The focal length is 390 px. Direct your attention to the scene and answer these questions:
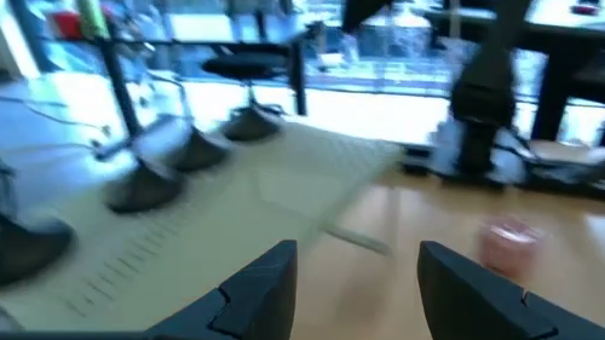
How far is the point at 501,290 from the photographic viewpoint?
0.072m

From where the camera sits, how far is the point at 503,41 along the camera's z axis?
49.8 cm

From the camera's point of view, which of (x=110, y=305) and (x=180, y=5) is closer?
(x=110, y=305)

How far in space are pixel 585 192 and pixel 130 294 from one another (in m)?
0.565

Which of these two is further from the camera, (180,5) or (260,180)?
(180,5)

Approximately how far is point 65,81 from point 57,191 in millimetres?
2456

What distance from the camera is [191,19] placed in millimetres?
2484

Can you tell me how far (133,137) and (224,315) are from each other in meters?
3.130

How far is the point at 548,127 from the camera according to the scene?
0.836m

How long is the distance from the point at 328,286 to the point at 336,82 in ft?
10.446

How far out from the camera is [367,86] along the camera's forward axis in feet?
11.204

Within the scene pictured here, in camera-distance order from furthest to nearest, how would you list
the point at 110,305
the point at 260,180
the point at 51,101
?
the point at 51,101 > the point at 260,180 > the point at 110,305

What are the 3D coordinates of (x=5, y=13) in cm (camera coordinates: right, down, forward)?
(-299.2, -157.1, 414.3)

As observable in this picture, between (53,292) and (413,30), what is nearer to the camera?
(53,292)

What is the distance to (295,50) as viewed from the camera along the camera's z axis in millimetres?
2131

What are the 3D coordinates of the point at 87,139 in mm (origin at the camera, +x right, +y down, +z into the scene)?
(-1581, -220, 2965)

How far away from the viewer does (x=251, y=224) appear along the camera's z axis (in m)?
0.295

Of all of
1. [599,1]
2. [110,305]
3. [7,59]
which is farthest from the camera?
[7,59]

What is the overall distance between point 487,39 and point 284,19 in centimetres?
192.7

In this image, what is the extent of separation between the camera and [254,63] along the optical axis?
240.3 cm

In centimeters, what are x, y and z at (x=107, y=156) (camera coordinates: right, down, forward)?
(-131.8, -8.8, 270.9)

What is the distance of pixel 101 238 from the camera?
295 mm

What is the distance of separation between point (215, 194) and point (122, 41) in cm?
211.2
